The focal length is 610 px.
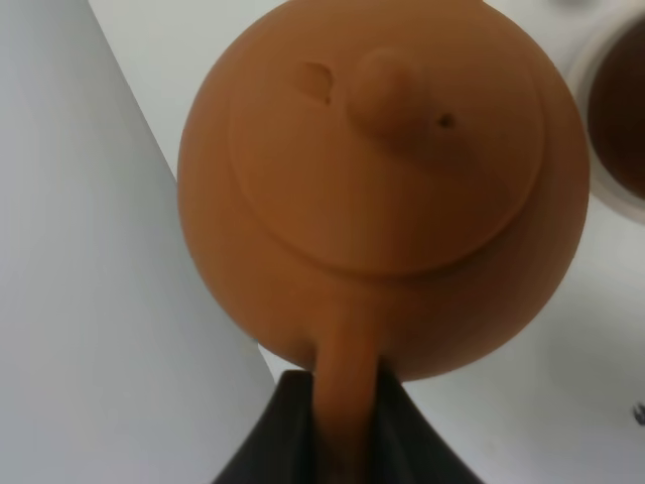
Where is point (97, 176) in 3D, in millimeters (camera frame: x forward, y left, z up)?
(382, 139, 38)

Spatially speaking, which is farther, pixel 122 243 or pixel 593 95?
pixel 122 243

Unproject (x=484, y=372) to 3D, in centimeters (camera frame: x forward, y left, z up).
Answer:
(25.9, -6.8, -5.7)

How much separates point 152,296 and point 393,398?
0.308m

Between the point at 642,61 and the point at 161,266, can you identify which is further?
the point at 161,266

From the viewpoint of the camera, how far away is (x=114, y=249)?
37.6 centimetres

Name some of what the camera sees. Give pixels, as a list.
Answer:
- teapot (383, 193)

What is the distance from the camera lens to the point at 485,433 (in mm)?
269

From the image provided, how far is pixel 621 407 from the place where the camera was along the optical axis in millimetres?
219

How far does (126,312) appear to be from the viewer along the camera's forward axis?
36.8 cm

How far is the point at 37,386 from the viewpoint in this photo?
0.334m

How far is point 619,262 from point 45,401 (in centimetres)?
29.0

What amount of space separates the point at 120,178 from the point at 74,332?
0.326ft

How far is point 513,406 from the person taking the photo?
25.4cm

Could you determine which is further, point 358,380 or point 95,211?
point 95,211

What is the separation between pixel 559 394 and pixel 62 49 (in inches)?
13.58

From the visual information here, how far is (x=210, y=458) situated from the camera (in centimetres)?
35.8

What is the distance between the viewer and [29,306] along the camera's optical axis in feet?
1.124
